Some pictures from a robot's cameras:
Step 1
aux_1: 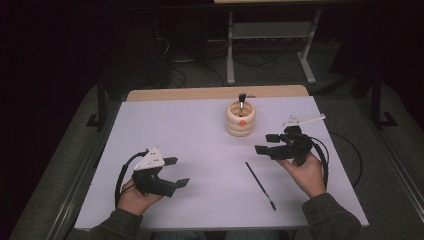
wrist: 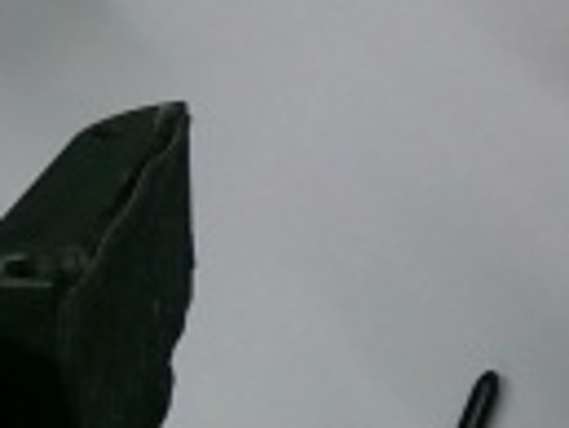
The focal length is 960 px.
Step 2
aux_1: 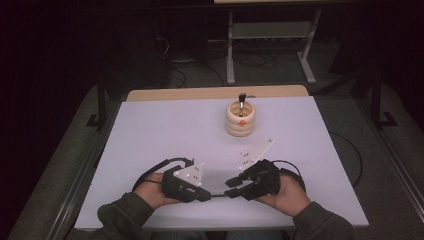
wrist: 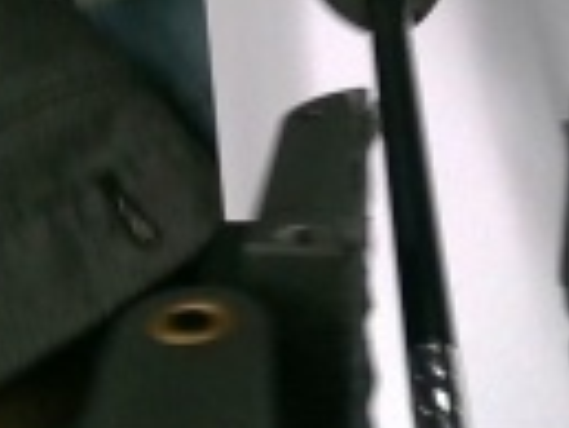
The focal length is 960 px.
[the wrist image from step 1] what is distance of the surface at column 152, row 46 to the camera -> roughly 316 mm
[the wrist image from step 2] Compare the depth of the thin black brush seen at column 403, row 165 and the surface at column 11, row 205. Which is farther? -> the surface at column 11, row 205
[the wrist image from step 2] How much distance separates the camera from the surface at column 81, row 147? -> roughly 287 mm
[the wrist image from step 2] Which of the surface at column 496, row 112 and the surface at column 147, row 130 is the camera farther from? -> the surface at column 147, row 130
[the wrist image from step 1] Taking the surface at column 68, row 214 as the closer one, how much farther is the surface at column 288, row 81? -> roughly 206 mm
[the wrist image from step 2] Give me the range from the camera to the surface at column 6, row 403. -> roughly 279 mm
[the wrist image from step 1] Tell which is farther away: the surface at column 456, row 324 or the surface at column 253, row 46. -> the surface at column 253, row 46
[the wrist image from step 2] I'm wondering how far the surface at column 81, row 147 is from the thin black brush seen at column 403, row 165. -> roughly 175 mm
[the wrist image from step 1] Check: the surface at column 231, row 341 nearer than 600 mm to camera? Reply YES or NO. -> YES
